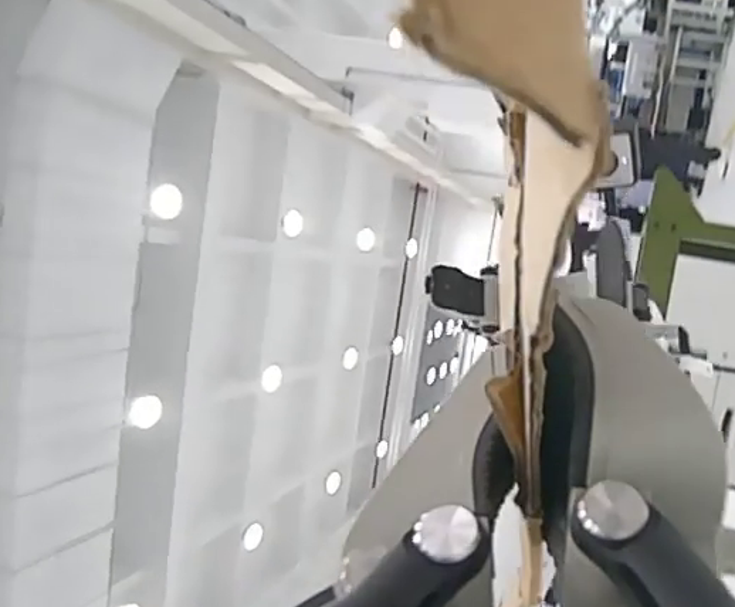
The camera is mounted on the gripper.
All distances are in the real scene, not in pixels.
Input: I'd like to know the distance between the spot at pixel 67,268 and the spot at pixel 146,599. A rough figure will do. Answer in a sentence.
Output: The 3D distance between the spot at pixel 67,268 and the spot at pixel 146,599 comes to 2.3 m.
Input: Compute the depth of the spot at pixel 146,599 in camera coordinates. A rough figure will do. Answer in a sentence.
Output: The camera's distance to the spot at pixel 146,599 comes out to 5.1 m.
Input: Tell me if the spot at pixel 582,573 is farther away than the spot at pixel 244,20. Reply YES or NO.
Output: NO
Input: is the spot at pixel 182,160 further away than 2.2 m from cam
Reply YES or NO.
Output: YES
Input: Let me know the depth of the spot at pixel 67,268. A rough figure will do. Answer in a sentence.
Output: The distance from the camera to the spot at pixel 67,268 is 4.5 m.
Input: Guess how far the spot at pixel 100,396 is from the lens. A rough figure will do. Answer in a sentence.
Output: The distance from the camera to the spot at pixel 100,396 is 4.7 m.
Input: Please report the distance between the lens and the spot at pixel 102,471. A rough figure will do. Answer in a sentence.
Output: The spot at pixel 102,471 is at a depth of 4.8 m.
